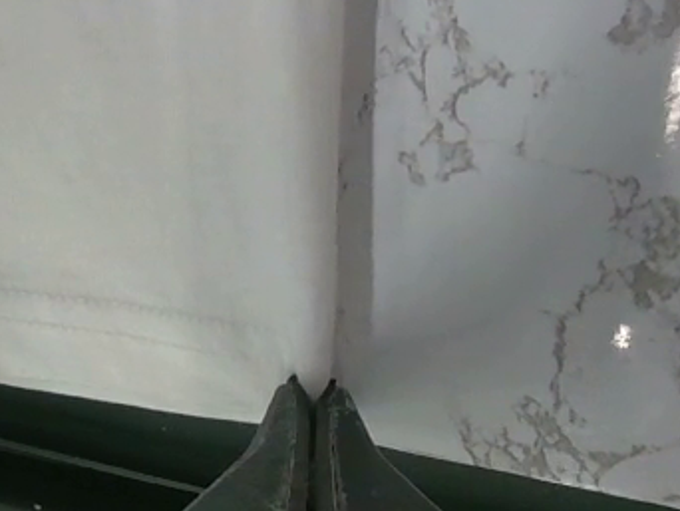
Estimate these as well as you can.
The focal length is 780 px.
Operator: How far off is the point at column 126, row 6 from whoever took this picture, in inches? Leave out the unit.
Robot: 5.1
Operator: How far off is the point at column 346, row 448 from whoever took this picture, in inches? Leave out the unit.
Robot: 4.2
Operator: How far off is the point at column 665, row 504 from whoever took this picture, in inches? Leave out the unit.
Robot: 5.6
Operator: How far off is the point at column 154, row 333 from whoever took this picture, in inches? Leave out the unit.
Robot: 6.0
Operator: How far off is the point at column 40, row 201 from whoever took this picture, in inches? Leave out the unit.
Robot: 5.8
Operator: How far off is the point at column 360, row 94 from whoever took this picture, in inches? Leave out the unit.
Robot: 5.1
